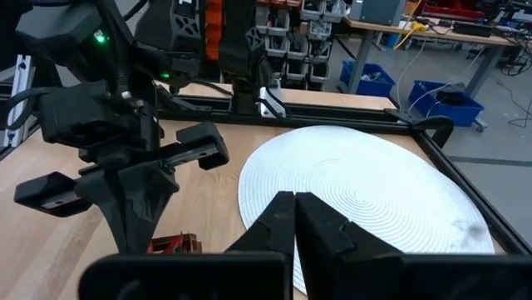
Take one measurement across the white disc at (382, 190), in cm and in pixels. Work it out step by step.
Physical size ≈ 36.6 cm
Edges: (242, 169), (473, 205)
Size in the image = sqrt((473 - 242)^2 + (205 - 169)^2) = 234 px
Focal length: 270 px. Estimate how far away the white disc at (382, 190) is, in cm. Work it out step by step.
Depth = focal length * physical size / size in the image = 270 * 36.6 / 234 = 42.2 cm
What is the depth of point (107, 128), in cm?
20.3
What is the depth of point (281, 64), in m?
2.08
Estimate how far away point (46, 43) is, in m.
0.20
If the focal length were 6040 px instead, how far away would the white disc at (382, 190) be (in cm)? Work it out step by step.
Depth = focal length * physical size / size in the image = 6040 * 36.6 / 234 = 944.7 cm
